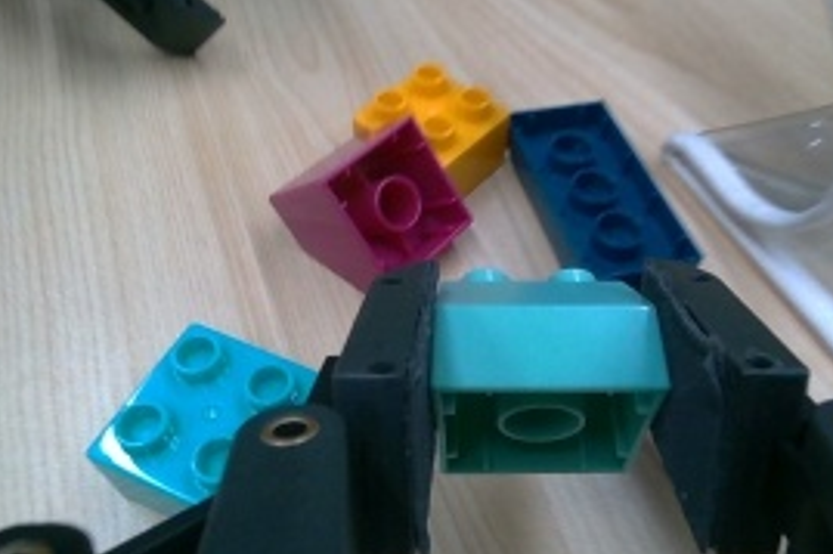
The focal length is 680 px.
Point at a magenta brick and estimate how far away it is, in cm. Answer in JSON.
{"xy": [370, 208], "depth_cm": 15.8}
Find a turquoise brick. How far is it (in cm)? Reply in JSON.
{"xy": [546, 348], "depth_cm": 8.2}
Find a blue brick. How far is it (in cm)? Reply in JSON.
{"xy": [611, 227], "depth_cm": 17.6}
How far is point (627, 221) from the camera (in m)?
0.175
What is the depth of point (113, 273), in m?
0.165
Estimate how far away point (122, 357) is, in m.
0.152
